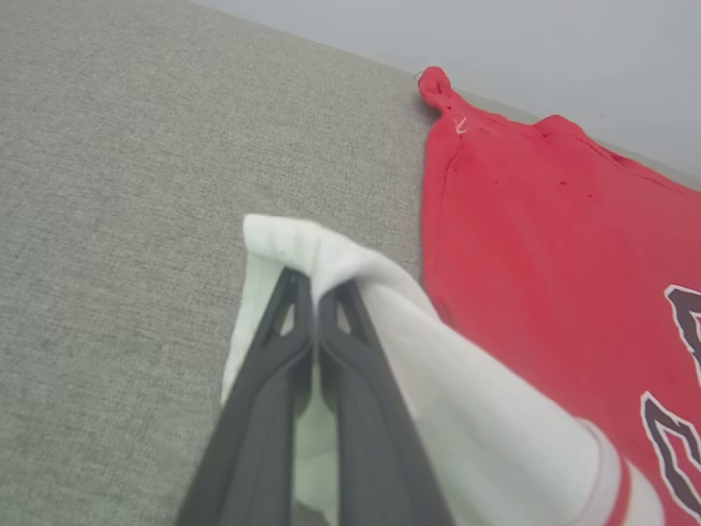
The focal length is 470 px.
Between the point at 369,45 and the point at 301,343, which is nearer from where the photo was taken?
the point at 301,343

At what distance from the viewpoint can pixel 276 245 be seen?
3.82 inches

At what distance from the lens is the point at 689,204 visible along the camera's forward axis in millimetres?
352

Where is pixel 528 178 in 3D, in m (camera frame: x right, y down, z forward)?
(0.111, -0.053, 0.293)

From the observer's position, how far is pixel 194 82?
26.3 centimetres

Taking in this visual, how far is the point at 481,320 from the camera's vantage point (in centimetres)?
20.1

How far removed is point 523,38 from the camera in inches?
20.49

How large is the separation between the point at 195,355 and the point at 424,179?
157 millimetres

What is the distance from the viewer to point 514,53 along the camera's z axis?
0.533m

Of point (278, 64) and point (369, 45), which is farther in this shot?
point (369, 45)

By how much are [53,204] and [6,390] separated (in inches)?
2.98

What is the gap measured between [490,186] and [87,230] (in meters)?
0.207

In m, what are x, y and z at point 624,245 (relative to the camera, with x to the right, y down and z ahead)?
(0.159, -0.011, 0.275)

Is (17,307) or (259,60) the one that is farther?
(259,60)

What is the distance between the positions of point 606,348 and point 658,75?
47.9 cm

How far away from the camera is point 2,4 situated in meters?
0.269

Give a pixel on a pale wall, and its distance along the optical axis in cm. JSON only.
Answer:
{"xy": [584, 5], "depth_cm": 49.1}

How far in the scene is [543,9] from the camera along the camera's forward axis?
0.497 metres
